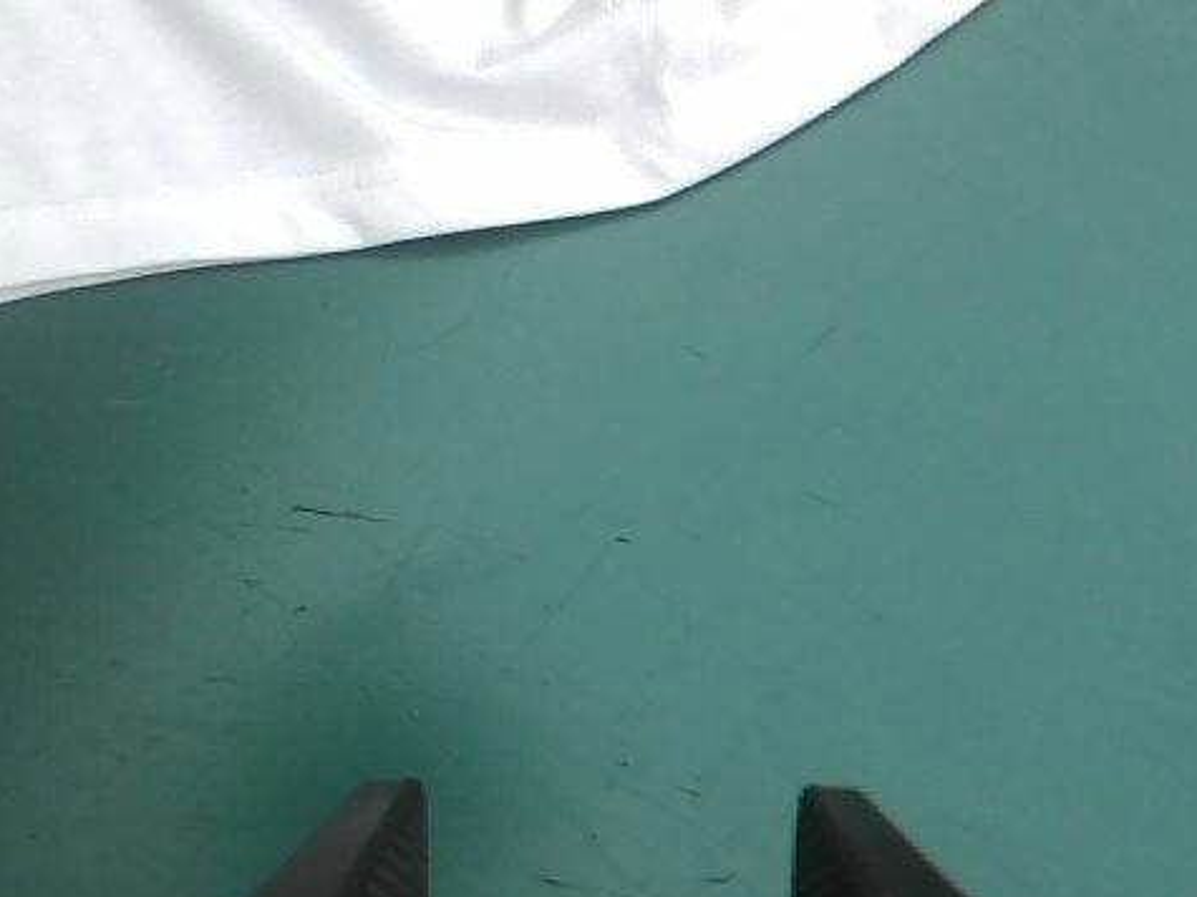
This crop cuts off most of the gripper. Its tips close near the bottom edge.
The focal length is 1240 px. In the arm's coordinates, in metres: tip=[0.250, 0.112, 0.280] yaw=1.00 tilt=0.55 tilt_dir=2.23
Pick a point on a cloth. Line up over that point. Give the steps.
Cloth: pixel (8, 149)
Spot straight below the gripper: (442, 788)
Offset right in the image ≈ -0.111 m
Offset up in the image ≈ 0.152 m
Image right, in the arm's axes = (cos(yaw), sin(yaw)) = (cos(1.00), sin(1.00)) = (0.540, 0.841)
Image up, in the arm's axes = (-sin(yaw), cos(yaw)) = (-0.841, 0.540)
Move = offset right * image right + offset up * image up = -0.111 * (0.540, 0.841) + 0.152 * (-0.841, 0.540) = (-0.188, -0.011) m
Target = tip + move = (0.250, 0.112) + (-0.188, -0.011) = (0.062, 0.101) m
Length of the move = sqrt((-0.188)^2 + (-0.011)^2) = 0.188 m
Already lined up (within 0.02 m)? 0.188 >= 0.02, so no
